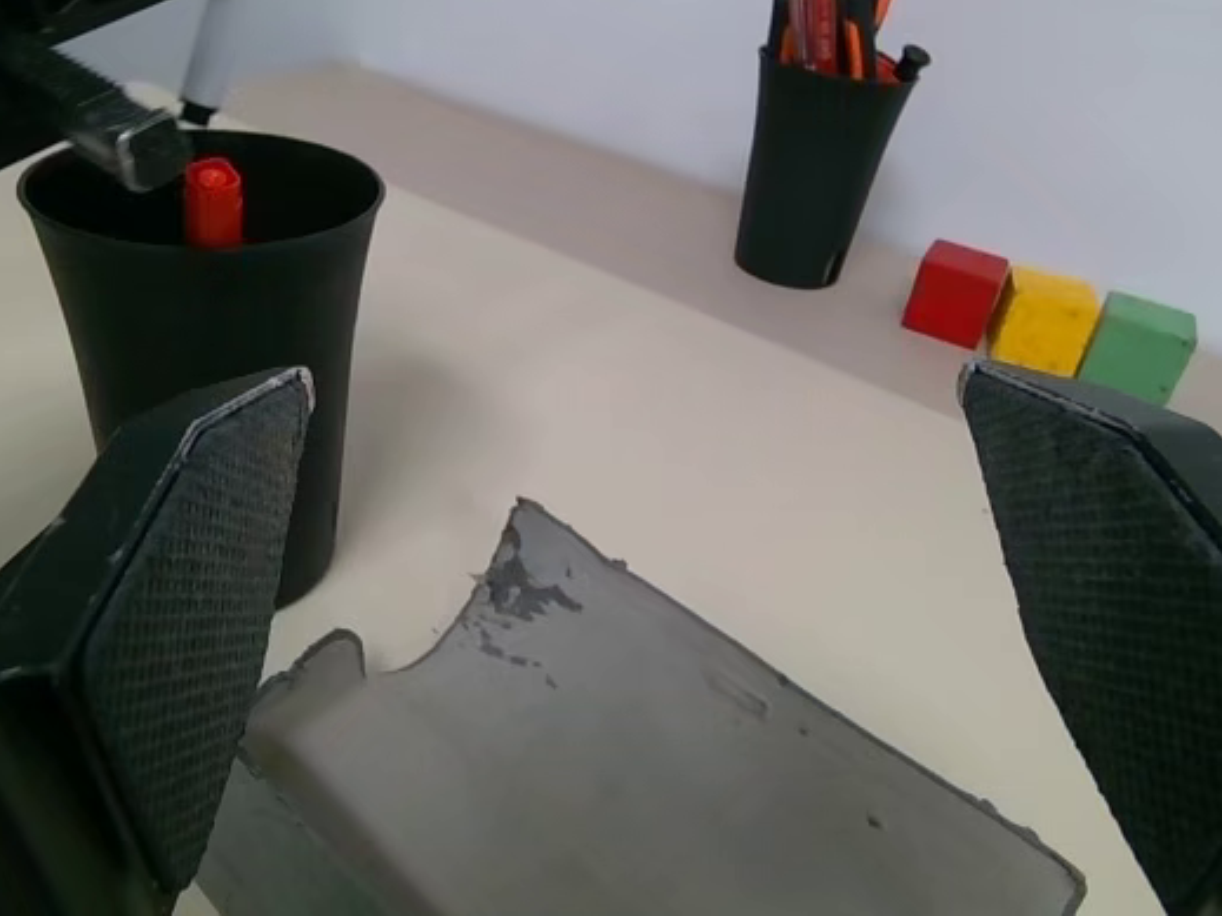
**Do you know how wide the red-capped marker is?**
Something like 11 millimetres.

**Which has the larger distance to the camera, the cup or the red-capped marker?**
The cup is further away.

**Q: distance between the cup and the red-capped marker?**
They're about 37 millimetres apart.

